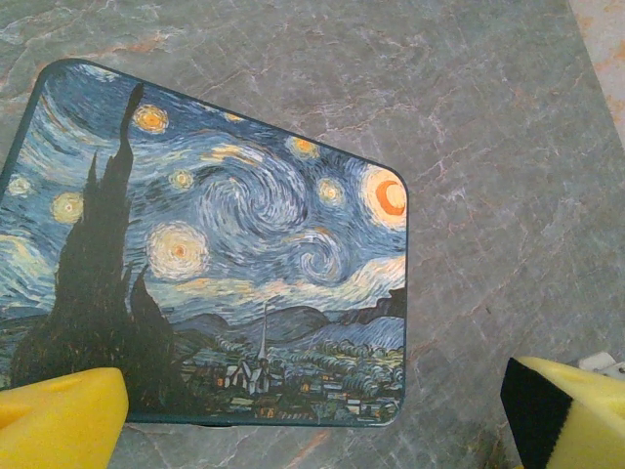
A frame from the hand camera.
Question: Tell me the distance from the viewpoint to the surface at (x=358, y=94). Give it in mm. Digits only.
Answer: 315

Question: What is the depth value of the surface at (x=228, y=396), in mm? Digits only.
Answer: 143

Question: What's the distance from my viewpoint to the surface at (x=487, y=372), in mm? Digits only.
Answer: 307

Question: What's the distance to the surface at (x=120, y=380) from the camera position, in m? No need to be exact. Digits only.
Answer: 0.09

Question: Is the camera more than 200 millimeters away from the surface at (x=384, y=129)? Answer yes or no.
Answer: yes

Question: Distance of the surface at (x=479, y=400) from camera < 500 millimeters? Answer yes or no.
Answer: yes

